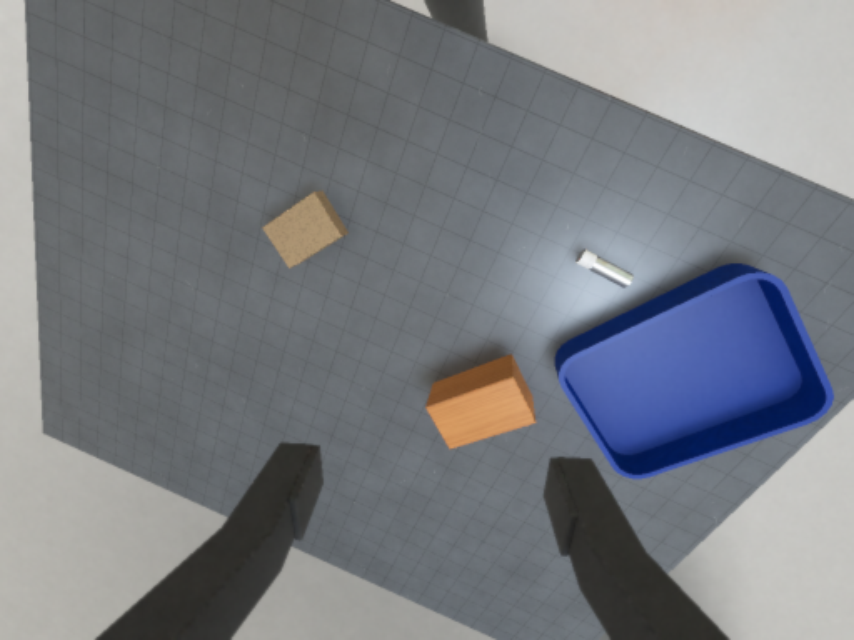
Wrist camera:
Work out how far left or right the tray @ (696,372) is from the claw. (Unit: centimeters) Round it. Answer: 25 cm right
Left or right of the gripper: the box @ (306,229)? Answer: left
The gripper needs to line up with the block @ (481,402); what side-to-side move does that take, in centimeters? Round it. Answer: 4 cm right
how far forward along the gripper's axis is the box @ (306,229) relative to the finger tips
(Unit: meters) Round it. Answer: 0.29 m
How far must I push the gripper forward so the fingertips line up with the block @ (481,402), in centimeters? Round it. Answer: 24 cm
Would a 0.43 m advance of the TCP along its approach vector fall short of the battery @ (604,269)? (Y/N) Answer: N
